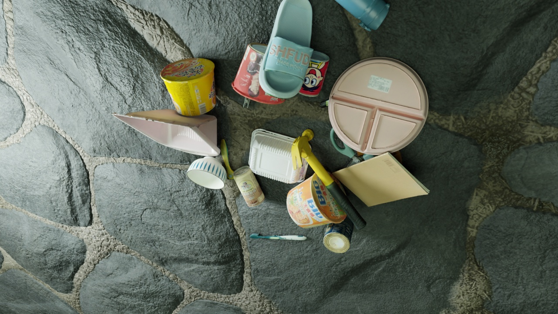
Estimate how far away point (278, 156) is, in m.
1.086
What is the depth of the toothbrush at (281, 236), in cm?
128.9
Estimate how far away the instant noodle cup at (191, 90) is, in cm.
104.3
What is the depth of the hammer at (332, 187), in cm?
105.2
